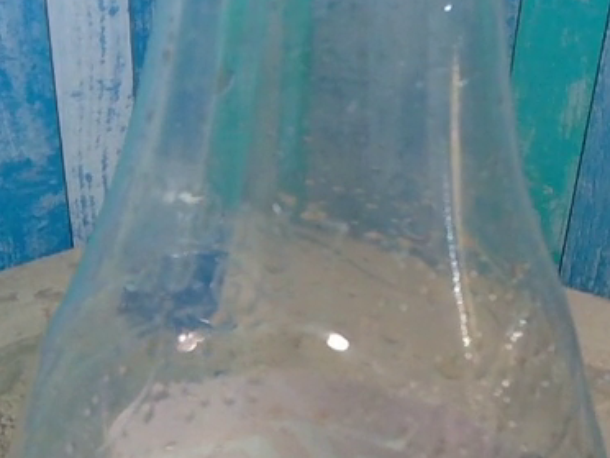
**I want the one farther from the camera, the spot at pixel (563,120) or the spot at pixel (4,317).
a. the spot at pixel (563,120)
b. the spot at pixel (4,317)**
a

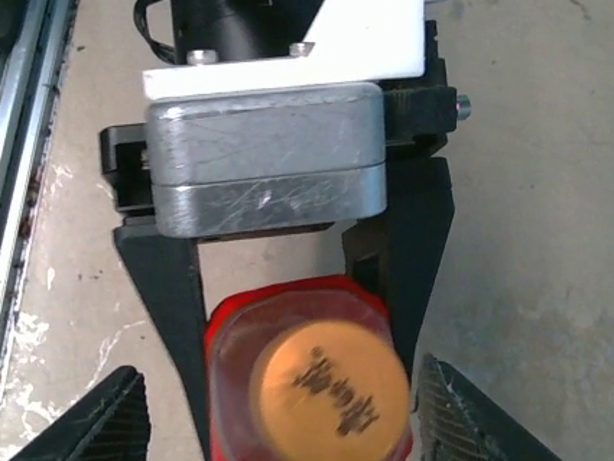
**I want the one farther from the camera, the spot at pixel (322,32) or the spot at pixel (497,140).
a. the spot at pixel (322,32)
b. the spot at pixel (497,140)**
b

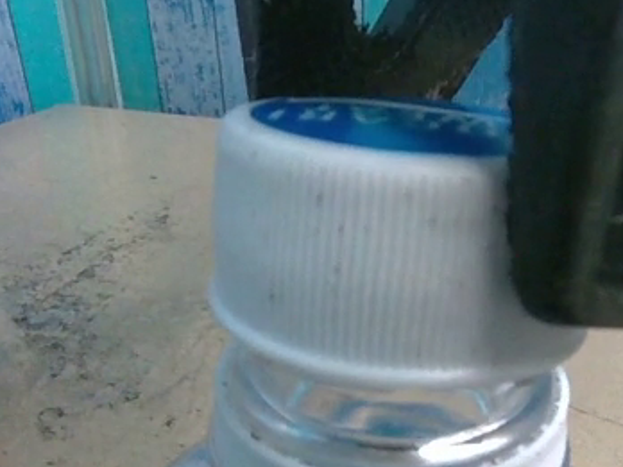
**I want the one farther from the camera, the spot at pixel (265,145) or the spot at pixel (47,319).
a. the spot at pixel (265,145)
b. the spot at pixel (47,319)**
b

